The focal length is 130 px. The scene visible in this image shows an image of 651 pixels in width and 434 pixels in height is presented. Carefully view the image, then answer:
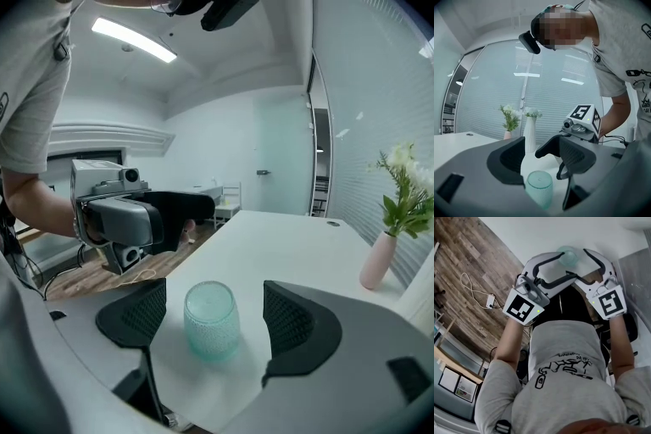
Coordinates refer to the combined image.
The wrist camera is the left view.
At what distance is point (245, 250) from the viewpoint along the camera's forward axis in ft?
1.197

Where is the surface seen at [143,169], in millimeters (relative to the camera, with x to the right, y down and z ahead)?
(-1633, -1078, 2511)

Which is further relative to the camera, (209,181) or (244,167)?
(209,181)

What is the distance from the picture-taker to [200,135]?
7.395ft

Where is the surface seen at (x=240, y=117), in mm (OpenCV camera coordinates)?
(403, -1676, 1819)

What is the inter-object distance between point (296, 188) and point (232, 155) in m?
1.206

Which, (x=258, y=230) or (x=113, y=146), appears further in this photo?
(x=113, y=146)

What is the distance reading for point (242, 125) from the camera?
1854mm

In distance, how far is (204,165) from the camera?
2.428m

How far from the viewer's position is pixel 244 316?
17.6 cm

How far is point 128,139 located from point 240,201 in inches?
103.34

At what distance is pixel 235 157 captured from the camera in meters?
2.092

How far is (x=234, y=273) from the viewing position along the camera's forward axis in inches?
10.94

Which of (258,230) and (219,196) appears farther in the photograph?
(219,196)

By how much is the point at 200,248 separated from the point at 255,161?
200.1cm

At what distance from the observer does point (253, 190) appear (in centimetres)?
214.5

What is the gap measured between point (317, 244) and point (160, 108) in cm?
374.8

